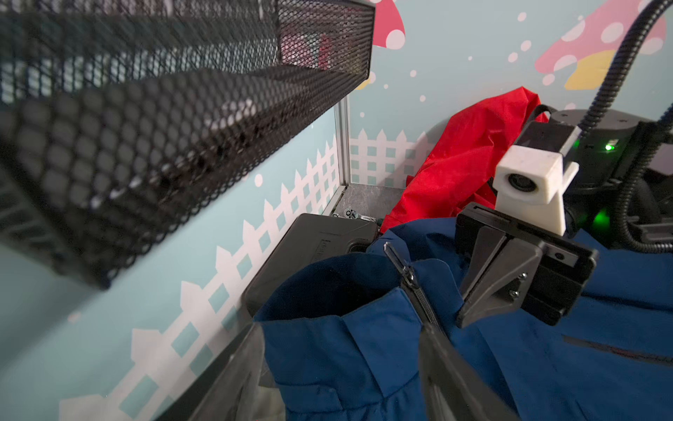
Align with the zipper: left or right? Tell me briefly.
From what I can see, right.
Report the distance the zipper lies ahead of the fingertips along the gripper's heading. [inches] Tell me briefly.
Something like 3.0 inches.
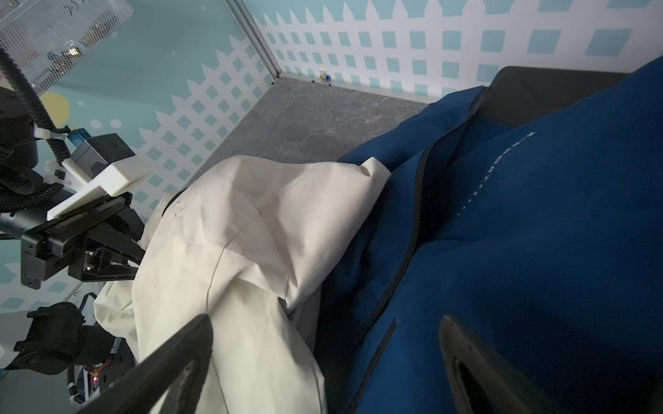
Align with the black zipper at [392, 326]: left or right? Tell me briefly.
From what I can see, right.
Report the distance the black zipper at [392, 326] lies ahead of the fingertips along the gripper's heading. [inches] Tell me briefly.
Something like 1.9 inches.
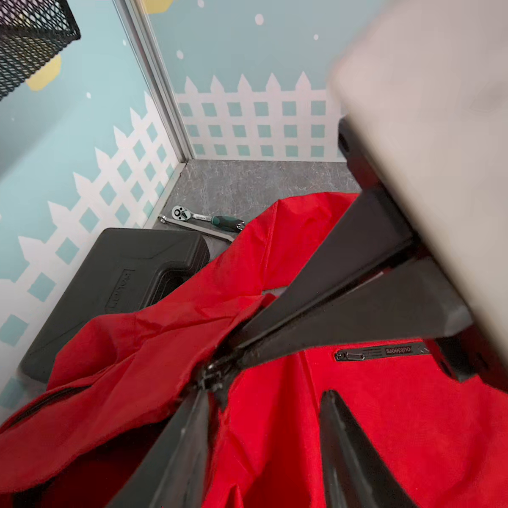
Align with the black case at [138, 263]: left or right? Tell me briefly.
From what I can see, left.
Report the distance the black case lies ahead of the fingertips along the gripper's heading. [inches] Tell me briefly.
Something like 12.7 inches.
